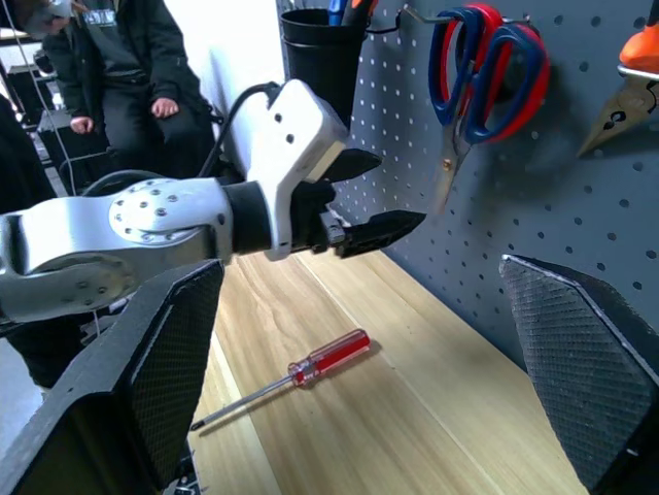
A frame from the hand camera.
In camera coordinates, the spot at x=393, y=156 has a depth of 47.6 centimeters.
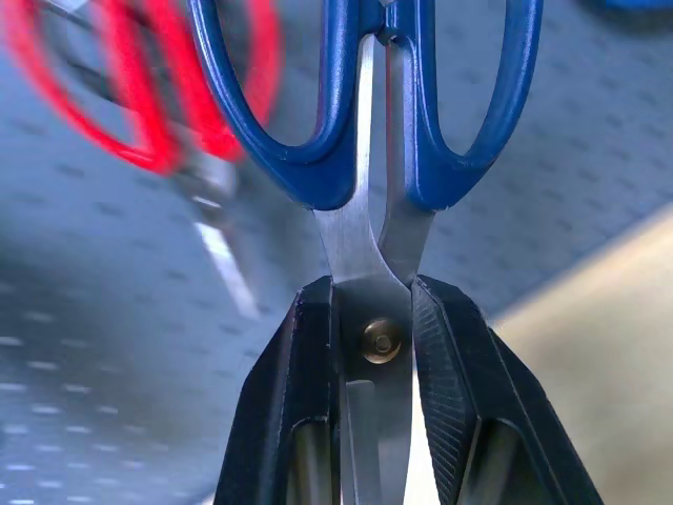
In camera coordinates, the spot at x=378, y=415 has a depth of 9.9 centimeters.
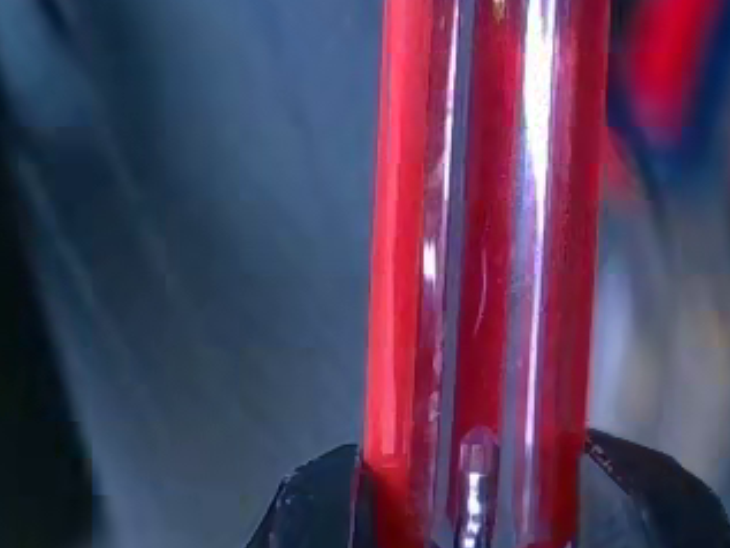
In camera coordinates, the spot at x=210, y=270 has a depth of 27.7 centimeters.
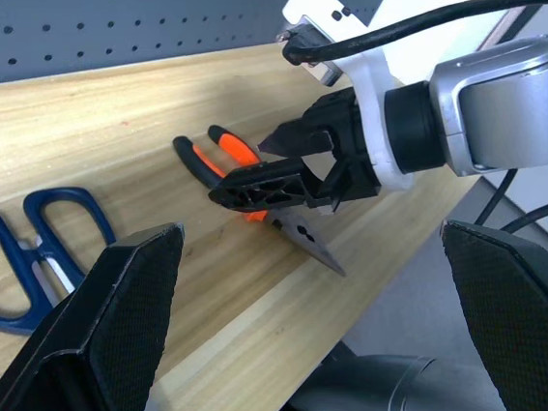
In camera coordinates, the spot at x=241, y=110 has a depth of 36.6 centimeters.
